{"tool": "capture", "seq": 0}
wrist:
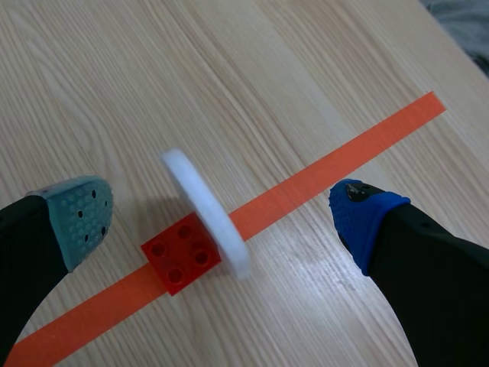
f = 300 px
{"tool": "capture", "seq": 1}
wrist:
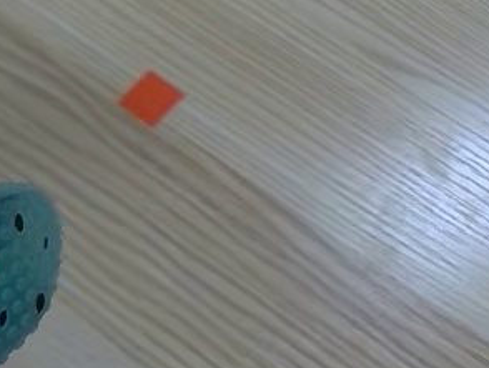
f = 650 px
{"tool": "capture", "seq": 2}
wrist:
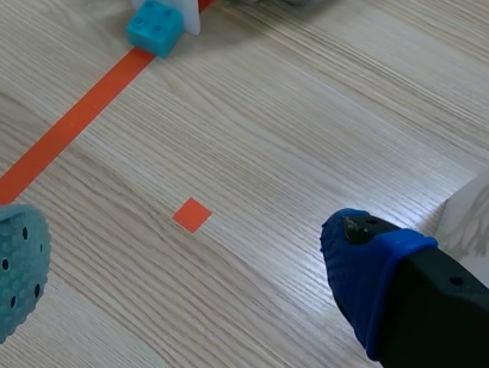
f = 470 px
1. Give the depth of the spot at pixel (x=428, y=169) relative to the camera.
355 millimetres
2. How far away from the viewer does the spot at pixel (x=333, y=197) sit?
340 millimetres
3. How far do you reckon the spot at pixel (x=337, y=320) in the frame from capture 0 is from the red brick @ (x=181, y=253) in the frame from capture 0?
111 millimetres
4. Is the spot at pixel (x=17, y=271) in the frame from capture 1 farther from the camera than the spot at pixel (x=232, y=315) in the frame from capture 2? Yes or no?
no
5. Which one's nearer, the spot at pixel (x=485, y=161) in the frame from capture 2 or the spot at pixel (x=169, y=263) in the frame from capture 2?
the spot at pixel (x=169, y=263) in the frame from capture 2
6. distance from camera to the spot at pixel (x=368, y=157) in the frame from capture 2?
356 millimetres
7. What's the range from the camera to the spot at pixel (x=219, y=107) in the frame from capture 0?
224 millimetres
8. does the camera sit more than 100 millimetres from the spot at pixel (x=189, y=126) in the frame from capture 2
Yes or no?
yes
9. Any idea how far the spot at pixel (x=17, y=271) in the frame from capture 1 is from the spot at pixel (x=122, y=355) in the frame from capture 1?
156 millimetres
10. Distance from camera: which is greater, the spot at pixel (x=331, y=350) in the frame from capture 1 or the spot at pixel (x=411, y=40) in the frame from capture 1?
the spot at pixel (x=411, y=40) in the frame from capture 1
